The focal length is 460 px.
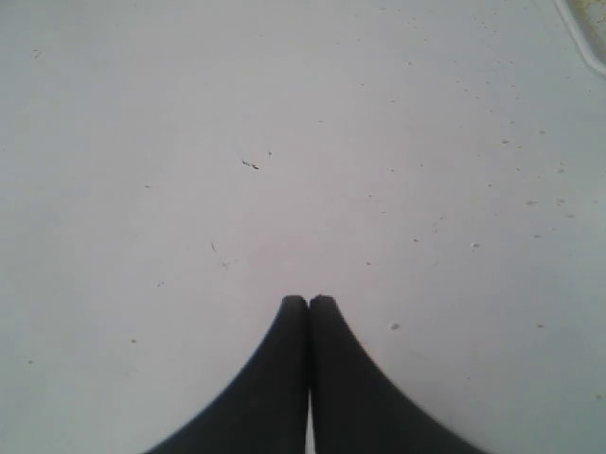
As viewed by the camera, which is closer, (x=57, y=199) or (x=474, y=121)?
(x=57, y=199)

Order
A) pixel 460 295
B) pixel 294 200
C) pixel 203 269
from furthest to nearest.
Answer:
pixel 294 200 > pixel 203 269 > pixel 460 295

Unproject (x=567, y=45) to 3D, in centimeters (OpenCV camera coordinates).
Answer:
(21.8, -13.2, 38.7)

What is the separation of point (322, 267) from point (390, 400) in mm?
183

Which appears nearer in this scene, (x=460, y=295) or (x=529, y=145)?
(x=460, y=295)

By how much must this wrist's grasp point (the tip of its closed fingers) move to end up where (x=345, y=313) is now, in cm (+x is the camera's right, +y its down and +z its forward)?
(2.0, 2.3, 11.7)

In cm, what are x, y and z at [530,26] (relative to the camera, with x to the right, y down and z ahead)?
(19.9, -15.6, 40.9)

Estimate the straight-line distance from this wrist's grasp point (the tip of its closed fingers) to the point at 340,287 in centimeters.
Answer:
13.0

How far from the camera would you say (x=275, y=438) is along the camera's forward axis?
2.43 inches

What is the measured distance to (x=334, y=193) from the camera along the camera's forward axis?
0.293 metres

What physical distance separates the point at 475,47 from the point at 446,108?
0.089 metres

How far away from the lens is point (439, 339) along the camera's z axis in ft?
0.738

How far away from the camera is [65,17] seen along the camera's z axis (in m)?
0.475

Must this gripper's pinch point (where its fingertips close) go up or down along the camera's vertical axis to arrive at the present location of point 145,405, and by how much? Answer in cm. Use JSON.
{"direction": "down", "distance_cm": 5.9}

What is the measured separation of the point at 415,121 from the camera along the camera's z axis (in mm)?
335

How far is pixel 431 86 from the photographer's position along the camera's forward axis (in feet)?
1.186

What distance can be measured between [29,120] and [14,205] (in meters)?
0.093

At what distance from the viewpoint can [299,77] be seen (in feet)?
1.247

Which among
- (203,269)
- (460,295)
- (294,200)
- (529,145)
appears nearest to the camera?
(460,295)

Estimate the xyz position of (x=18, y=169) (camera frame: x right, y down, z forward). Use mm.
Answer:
(-196, -25, 325)

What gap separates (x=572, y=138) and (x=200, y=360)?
0.274 meters

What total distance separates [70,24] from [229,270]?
0.353 meters

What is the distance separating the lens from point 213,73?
39.2 centimetres

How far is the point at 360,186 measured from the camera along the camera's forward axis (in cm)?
29.5

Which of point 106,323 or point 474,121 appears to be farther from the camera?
point 474,121

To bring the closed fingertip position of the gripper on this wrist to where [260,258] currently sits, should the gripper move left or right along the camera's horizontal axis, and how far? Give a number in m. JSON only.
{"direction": "left", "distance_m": 0.025}

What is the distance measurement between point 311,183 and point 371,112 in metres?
0.085
